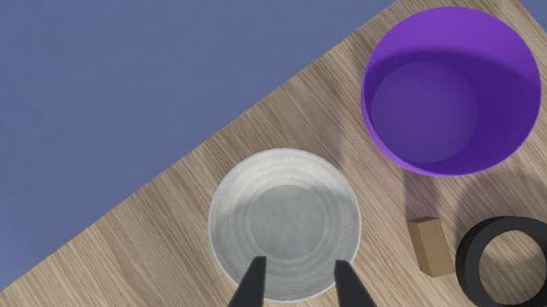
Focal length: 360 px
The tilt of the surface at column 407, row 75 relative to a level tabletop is 0 degrees.
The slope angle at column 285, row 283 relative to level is 55 degrees.
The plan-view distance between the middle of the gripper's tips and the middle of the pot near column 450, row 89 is 166 mm.
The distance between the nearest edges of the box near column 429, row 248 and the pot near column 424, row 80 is 38 mm.
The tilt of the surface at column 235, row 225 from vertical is 46 degrees.
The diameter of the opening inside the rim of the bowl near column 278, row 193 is 136 mm.
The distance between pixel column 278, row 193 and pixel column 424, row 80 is 195 mm.
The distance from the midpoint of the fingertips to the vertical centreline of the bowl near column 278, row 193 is 22 mm.
